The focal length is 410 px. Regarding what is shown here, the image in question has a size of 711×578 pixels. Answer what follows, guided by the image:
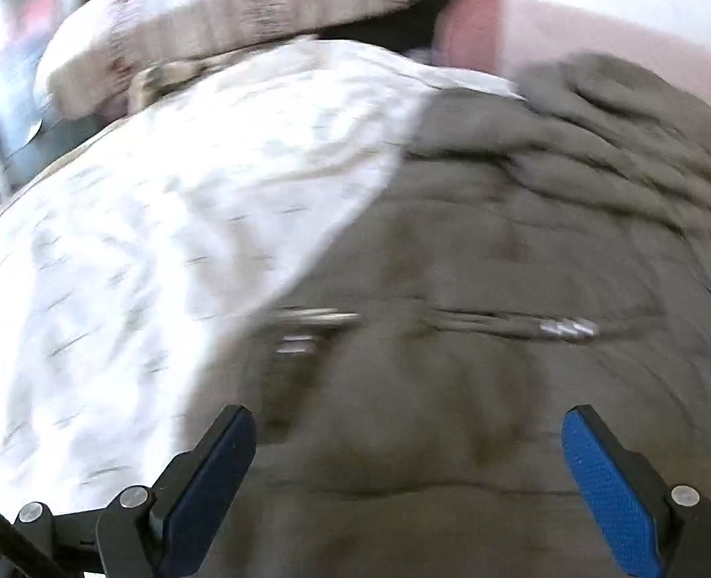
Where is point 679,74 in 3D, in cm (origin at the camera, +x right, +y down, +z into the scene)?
(54.6, -38.5, 48.1)

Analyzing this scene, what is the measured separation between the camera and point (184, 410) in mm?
175

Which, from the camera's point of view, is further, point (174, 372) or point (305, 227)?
point (305, 227)

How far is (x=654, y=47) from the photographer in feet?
1.618

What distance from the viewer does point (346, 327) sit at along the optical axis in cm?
18.4

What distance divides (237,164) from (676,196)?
41.9 centimetres

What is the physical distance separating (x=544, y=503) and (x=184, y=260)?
243 millimetres

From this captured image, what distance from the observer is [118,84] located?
63.3 centimetres

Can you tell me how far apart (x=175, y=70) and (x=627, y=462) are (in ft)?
2.540

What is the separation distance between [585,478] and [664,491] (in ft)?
0.085

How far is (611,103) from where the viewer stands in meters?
0.337

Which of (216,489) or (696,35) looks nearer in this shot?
(216,489)

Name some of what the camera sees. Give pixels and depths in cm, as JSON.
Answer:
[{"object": "large olive-grey quilted hooded coat", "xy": [548, 315], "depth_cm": 19.9}, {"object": "white floral sheet", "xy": [158, 248], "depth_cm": 28.7}]

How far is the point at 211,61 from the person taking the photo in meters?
0.637

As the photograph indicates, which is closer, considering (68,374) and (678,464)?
(678,464)

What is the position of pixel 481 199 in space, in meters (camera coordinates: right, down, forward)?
(0.090, -0.065, 0.283)

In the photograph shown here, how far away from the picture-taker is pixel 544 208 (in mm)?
275

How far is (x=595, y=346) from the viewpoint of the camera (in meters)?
0.184
